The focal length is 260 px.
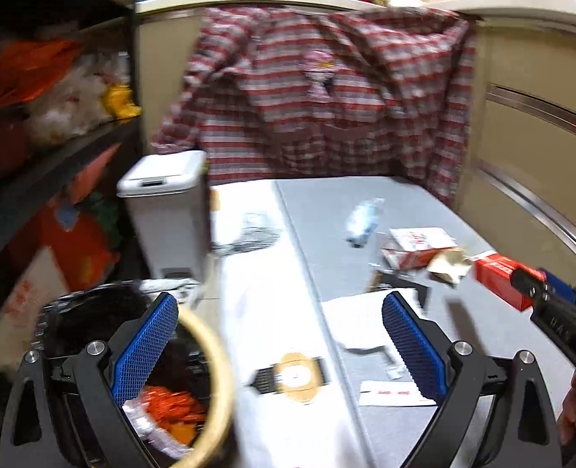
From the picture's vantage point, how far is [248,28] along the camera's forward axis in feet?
1.78

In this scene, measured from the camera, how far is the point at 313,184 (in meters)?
0.61

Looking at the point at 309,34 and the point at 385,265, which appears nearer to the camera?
the point at 385,265

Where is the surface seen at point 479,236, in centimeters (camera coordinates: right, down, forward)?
(40.2, 1.2, 44.0)

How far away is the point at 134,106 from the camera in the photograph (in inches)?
23.11

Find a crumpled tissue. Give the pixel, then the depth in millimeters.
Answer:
[360, 321], 292 millimeters

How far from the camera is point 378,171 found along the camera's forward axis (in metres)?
0.71

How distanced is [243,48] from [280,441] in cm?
80.5

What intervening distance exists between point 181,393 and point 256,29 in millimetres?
884

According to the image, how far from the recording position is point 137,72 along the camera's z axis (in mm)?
549

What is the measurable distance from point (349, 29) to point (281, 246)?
56.9cm

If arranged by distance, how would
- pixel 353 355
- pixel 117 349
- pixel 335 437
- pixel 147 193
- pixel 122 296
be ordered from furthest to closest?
1. pixel 147 193
2. pixel 122 296
3. pixel 353 355
4. pixel 335 437
5. pixel 117 349

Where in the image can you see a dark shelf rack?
[49, 159]

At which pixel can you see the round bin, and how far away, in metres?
(212,372), 0.255 metres

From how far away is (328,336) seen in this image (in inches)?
10.77

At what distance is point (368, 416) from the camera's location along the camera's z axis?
0.632 feet

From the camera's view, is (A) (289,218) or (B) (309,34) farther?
(B) (309,34)

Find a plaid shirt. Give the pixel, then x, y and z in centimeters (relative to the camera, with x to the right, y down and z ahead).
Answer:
[322,101], at (9.8, -36.2, 64.5)

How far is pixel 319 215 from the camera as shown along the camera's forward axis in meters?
0.49

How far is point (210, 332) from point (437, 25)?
0.78 metres

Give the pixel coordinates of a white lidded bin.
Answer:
(165,207)

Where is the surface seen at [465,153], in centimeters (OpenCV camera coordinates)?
(42.0, -18.2, 48.8)
